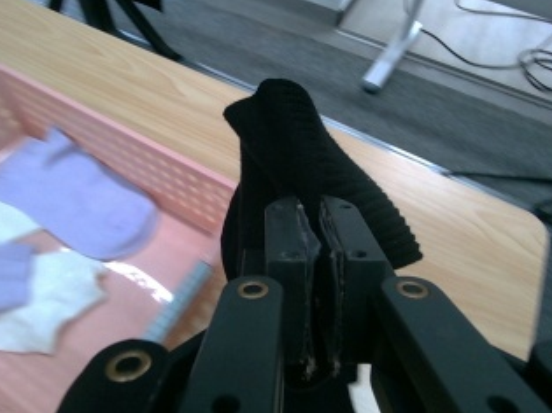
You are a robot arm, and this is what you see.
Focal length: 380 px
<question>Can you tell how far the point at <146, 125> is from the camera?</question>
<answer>42.9cm</answer>
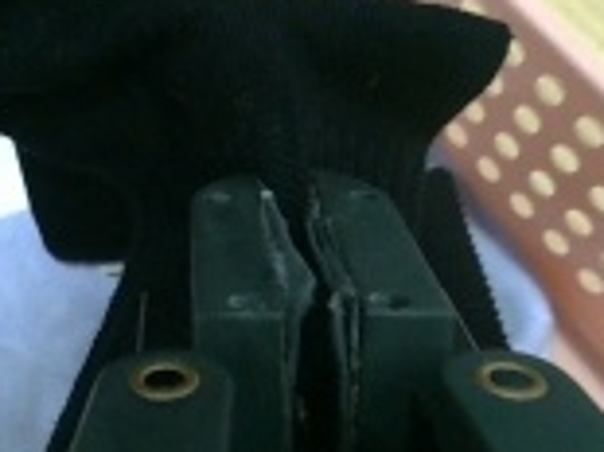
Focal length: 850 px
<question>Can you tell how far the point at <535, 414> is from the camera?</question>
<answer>6.9cm</answer>
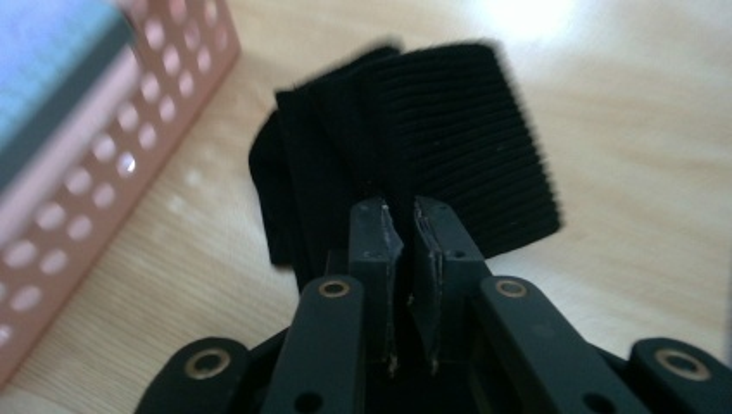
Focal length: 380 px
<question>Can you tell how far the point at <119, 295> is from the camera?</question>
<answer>16.1cm</answer>
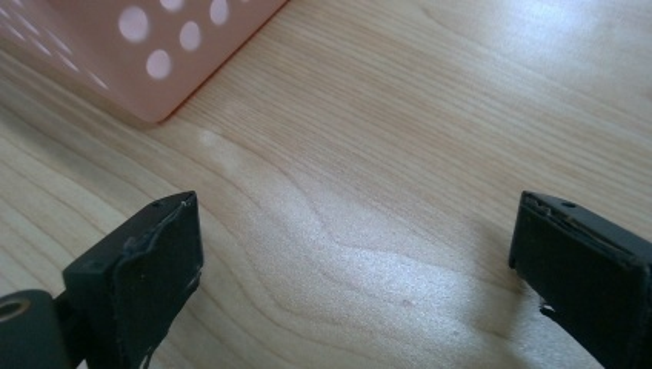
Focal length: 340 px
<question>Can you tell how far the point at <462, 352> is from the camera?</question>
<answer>9.1cm</answer>
